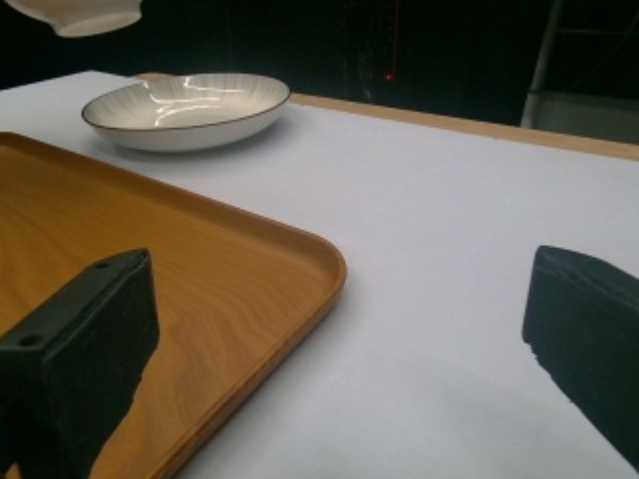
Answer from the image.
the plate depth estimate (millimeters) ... 427
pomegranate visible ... no
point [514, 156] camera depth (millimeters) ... 335
